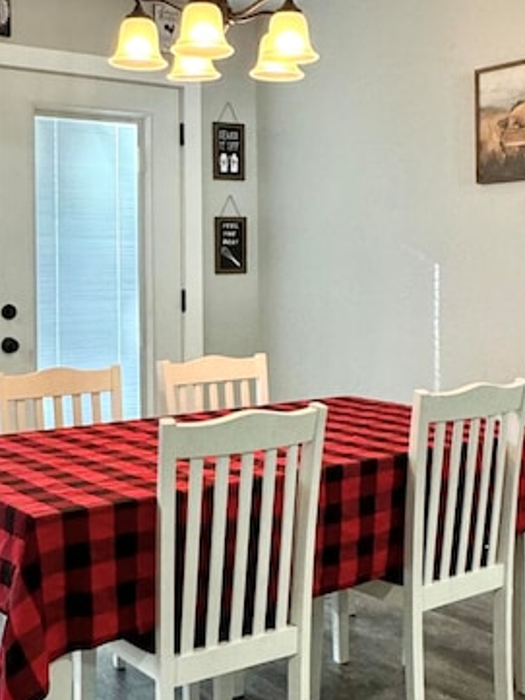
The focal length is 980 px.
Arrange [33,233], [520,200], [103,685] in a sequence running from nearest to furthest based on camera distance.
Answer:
[103,685]
[520,200]
[33,233]

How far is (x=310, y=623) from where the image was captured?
8.04 ft

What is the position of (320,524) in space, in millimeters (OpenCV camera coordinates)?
(138, 404, 2325)

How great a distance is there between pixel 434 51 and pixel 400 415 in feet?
5.47

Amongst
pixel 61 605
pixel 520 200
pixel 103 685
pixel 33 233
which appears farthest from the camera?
pixel 33 233

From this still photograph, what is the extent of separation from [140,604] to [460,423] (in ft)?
2.93

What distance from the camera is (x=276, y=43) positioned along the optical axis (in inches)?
103

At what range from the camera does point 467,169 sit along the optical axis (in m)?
3.80

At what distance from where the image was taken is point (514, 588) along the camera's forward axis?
2.78 metres

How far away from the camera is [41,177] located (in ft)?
14.0

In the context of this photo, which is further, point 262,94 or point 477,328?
point 262,94

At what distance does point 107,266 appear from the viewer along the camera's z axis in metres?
4.49

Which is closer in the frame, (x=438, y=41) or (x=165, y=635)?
(x=165, y=635)

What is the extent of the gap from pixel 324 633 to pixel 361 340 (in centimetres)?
145

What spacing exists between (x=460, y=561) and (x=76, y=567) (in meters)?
1.04

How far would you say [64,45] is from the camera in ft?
14.1

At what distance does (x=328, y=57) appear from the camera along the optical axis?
4440mm

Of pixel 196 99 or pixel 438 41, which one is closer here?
pixel 438 41

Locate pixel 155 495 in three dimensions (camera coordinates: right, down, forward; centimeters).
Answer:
(-22, 30, 208)

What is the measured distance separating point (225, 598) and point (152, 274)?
2577 millimetres

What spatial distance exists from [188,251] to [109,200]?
463 mm

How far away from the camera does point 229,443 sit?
1.99 m

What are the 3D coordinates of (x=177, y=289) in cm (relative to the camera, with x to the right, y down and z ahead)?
(-40, -29, 469)
